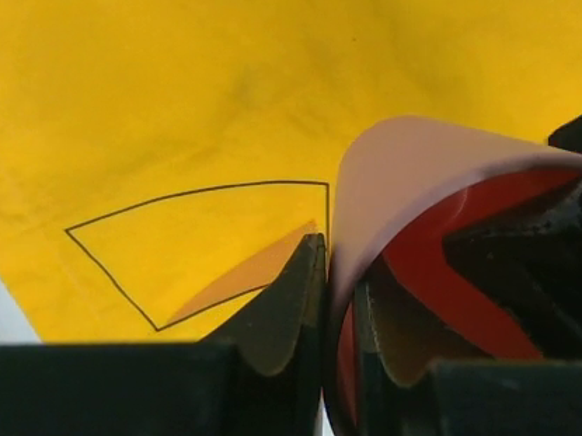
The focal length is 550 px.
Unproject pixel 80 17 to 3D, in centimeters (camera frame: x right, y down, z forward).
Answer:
(-12.5, -11.9, 32.6)

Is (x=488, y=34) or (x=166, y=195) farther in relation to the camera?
(x=166, y=195)

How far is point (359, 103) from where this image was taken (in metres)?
0.334

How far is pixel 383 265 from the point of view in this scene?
11.4 cm

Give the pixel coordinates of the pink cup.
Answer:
[421, 167]

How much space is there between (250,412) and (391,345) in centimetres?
3.8

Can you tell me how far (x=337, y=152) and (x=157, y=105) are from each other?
0.376 ft

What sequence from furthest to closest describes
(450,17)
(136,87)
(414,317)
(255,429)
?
(136,87) > (450,17) > (414,317) > (255,429)

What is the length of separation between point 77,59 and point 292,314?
0.297 m

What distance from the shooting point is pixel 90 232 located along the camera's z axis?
36.8 cm

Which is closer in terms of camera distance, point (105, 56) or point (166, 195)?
point (105, 56)

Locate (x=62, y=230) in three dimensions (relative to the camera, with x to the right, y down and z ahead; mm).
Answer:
(-148, 7, 369)

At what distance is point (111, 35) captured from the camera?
329 mm

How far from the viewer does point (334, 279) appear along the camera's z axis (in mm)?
115

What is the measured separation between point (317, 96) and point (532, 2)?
14.2cm

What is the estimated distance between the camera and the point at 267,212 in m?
0.359

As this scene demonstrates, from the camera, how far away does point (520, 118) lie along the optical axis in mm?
332

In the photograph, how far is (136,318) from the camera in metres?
0.387
